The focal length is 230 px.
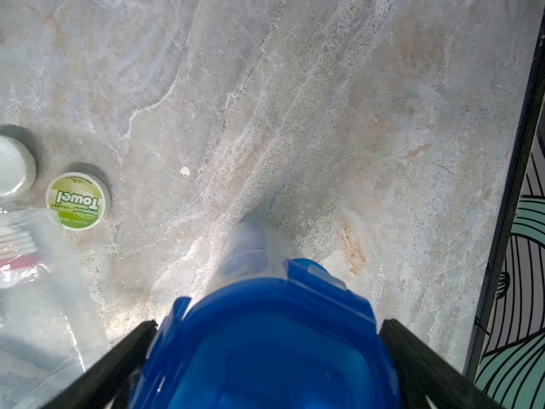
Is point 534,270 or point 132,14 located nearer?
point 132,14

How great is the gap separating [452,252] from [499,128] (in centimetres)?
13.0

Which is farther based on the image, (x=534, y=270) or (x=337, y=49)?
(x=534, y=270)

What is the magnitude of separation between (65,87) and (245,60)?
0.154 m

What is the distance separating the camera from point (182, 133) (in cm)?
20.3

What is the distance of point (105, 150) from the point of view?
195mm

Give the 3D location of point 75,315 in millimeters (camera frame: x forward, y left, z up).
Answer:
(207, 185, -96)

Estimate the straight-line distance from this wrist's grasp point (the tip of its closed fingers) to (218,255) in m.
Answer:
0.133

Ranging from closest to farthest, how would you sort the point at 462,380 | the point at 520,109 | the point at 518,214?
the point at 462,380, the point at 520,109, the point at 518,214

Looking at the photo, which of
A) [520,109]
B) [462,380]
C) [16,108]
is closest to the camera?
[462,380]

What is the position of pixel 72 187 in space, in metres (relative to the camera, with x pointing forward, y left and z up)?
(0.190, 0.173, 0.014)

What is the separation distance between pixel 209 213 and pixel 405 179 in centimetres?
19.8

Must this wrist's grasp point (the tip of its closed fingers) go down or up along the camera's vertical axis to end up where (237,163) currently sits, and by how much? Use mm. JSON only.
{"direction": "up", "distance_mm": 85}

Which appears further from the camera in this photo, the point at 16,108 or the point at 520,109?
the point at 520,109

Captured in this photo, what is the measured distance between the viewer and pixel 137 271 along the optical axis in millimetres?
211

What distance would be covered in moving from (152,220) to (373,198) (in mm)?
215

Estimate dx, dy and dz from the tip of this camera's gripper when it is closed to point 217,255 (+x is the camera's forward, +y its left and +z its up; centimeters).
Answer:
(12.4, 5.0, 0.4)

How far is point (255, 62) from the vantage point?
20.5cm

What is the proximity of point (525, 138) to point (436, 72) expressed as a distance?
125 millimetres

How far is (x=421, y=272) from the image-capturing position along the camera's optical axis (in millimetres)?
255

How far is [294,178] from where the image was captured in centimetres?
22.2

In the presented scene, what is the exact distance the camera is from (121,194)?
201 mm

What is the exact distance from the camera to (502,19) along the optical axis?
0.766 ft

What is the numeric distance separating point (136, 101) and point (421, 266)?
31.9 cm

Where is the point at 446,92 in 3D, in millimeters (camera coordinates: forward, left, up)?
(234, -172, 104)

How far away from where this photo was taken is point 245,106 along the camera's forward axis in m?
0.208

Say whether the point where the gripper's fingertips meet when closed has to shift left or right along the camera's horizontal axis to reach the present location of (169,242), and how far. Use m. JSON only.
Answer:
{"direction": "left", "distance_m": 0.094}
